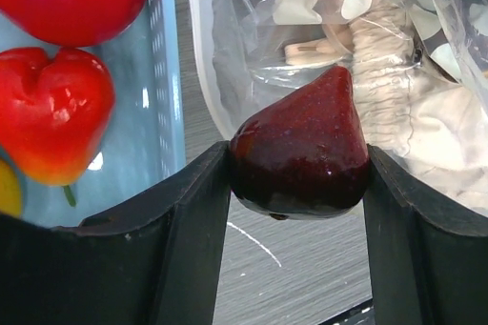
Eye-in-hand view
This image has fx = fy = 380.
Input: Teleop here, how wide is the dark maroon fake fruit at (301,151) so I can set the jaws? Measure in mm. A rough figure will do.
Output: 47 mm.
Input: I'm trying to figure out if the dark maroon fake fruit at (301,151) or the red-orange fruit at (47,117) is closer to the camera. Which?
Output: The dark maroon fake fruit.
